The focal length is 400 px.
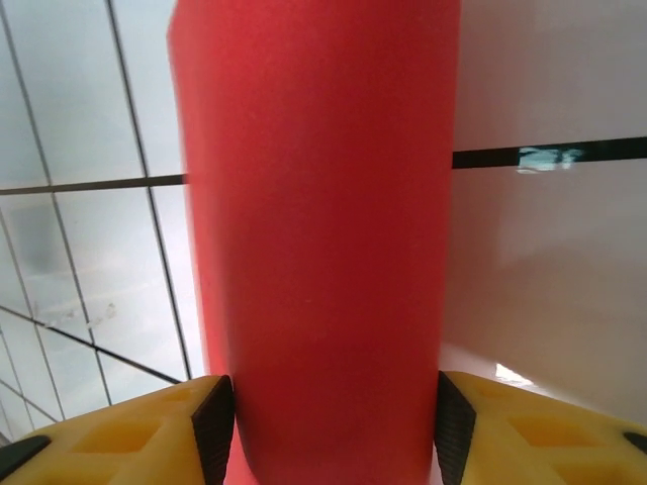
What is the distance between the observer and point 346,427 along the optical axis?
81 mm

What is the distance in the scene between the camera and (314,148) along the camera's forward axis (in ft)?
0.220

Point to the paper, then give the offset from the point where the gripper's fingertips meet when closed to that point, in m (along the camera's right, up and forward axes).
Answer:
(313, 232), offset (-0.004, 0.037, -0.022)

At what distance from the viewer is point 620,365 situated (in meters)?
0.084

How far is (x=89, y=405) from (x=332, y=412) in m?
0.278

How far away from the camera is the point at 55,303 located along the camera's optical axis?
271mm

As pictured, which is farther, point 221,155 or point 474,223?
point 474,223

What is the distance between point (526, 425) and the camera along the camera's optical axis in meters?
0.069

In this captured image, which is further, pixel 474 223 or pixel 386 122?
pixel 474 223

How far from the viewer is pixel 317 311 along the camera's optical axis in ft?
0.244

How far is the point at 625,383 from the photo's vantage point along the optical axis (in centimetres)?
8.5

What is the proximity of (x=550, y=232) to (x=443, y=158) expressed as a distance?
3.2cm

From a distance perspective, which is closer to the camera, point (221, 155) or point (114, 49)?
point (221, 155)

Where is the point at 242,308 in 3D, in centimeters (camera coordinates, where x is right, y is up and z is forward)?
(-1.6, -1.2, 8.0)

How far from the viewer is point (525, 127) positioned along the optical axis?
83 mm

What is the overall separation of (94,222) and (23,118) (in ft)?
0.261

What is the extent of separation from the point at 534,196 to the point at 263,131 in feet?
0.193

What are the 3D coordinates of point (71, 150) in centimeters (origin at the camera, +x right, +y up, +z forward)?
(-12.7, 4.9, 20.0)
